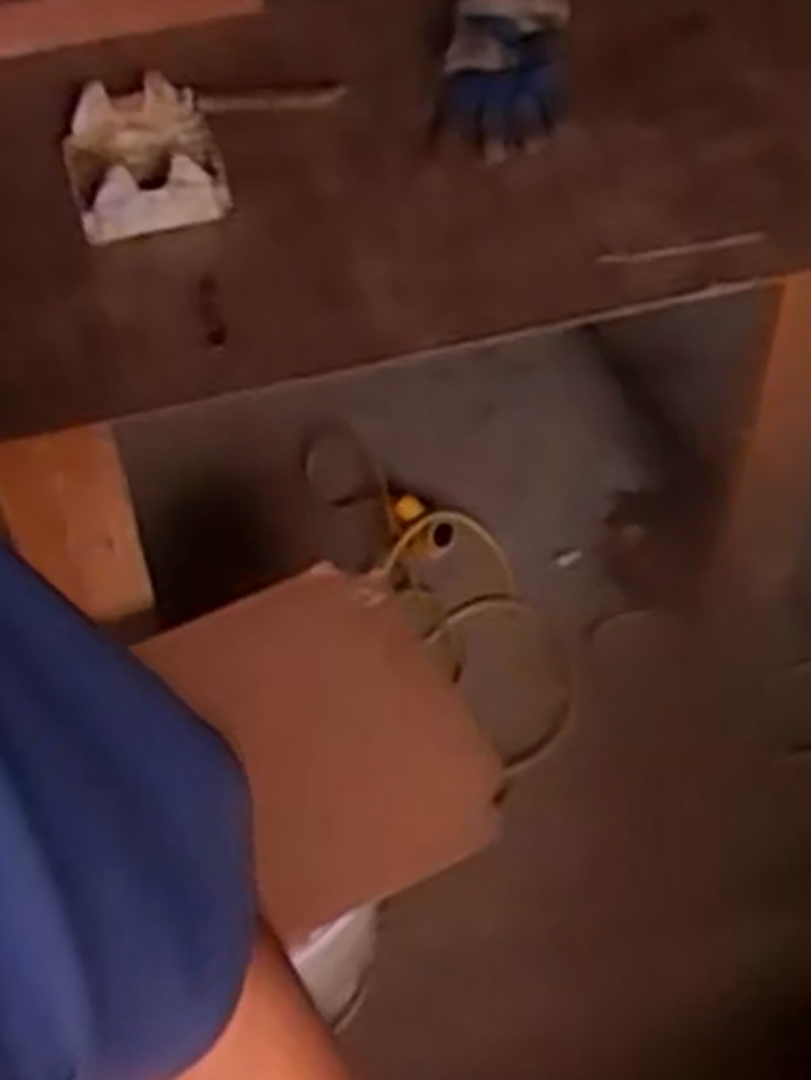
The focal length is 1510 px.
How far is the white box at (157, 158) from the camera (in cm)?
112.0
